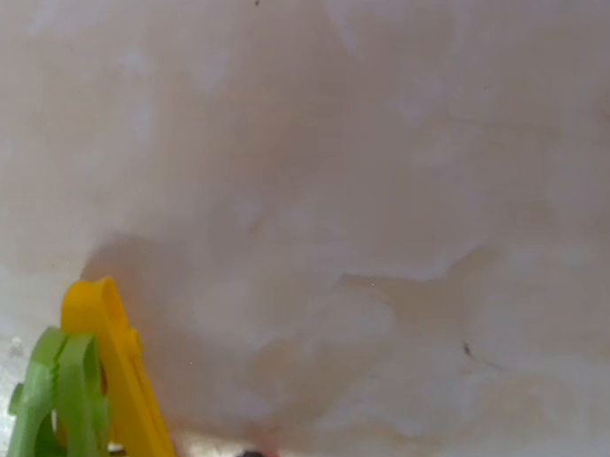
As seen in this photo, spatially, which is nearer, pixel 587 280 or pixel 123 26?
pixel 123 26

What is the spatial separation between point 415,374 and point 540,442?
2.6cm

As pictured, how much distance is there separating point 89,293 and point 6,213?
0.085 feet

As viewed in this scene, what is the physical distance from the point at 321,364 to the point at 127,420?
40mm

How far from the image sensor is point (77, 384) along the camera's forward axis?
0.102 metres

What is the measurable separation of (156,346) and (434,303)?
0.056 metres

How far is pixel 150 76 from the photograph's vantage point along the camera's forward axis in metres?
0.114

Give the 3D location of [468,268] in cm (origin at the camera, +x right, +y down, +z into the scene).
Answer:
(2.9, 0.6, 12.9)

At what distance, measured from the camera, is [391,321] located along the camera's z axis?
0.423 ft

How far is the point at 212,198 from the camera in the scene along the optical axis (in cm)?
12.0

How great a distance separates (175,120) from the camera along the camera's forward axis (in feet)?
0.382

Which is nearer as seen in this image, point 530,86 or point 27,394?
point 27,394

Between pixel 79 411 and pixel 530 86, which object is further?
pixel 530 86

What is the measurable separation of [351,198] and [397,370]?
0.033 metres

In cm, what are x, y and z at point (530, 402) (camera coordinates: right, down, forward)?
(4.0, 3.0, 13.5)

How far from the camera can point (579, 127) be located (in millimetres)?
128

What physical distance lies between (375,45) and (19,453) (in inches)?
3.82

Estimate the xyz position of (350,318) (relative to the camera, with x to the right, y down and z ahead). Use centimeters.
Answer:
(0.7, 1.6, 12.8)

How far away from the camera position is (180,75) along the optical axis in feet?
0.378

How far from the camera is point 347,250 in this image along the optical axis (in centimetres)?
12.5

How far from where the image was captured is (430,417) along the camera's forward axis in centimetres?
13.3
